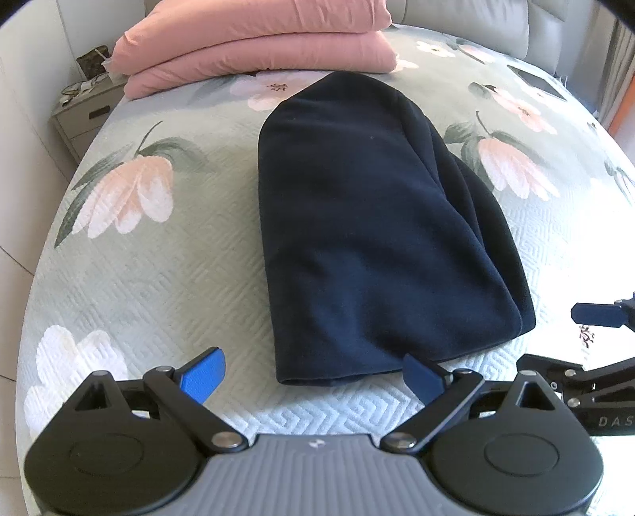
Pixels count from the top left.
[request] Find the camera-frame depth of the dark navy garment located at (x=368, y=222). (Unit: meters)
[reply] 0.237 m
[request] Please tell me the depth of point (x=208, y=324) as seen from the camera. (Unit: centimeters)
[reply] 26.1 cm
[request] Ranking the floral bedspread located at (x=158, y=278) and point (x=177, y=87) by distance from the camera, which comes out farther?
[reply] point (x=177, y=87)
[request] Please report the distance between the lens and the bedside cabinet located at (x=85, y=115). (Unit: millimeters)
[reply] 811 mm
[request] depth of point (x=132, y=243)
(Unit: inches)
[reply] 11.8 in
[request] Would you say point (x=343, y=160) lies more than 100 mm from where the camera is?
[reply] yes
